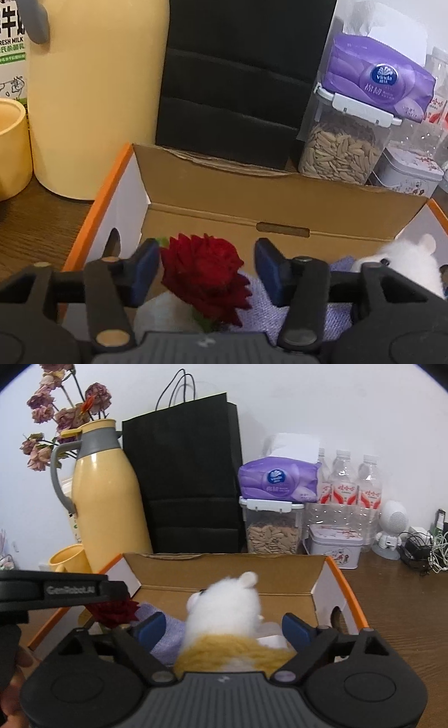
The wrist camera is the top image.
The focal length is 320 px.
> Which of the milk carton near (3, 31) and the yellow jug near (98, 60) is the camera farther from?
the milk carton
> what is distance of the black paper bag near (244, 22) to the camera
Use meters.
0.331 m
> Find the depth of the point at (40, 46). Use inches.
8.2 in
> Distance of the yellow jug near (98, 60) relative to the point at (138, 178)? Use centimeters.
11.0 cm
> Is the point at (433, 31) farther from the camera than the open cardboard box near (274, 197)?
yes
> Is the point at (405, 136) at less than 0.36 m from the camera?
no
